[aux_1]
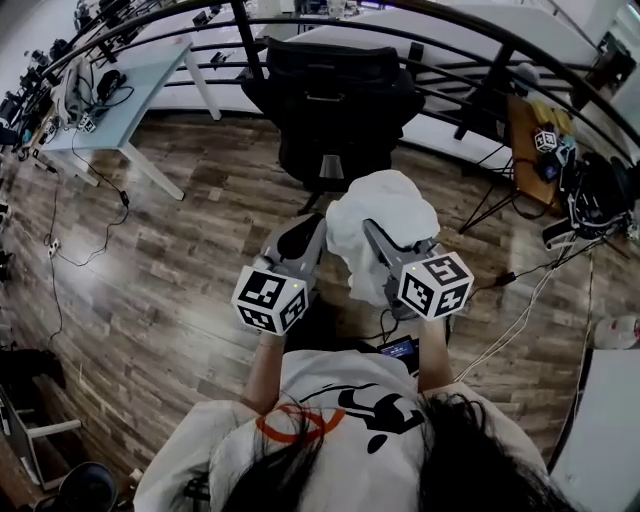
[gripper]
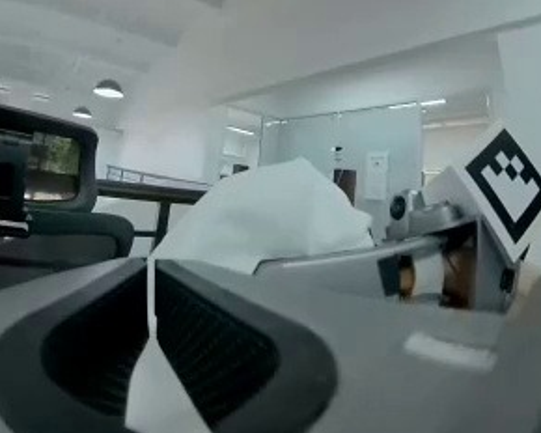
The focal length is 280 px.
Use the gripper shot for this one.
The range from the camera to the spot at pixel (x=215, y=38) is 341 cm.
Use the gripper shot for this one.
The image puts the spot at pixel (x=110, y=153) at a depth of 510 cm.
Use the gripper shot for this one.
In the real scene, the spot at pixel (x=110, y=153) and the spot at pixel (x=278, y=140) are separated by 342 cm, point to point.
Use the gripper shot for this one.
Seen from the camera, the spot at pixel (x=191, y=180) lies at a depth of 414 cm.
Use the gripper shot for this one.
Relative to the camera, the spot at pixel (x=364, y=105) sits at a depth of 425 cm.
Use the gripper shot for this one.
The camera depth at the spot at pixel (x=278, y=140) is 515 cm.
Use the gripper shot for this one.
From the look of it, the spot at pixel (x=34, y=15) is 238 cm from the camera.
